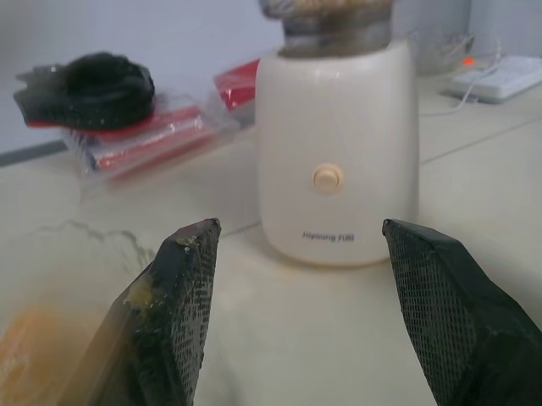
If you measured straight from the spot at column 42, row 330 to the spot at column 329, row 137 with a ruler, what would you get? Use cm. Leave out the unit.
21
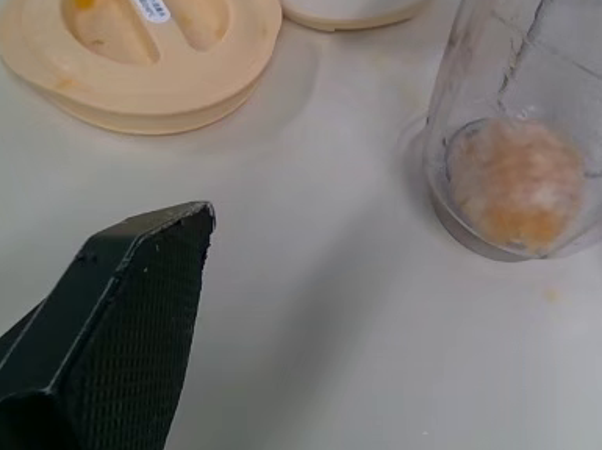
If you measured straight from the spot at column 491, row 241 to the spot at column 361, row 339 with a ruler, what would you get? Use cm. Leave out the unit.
7
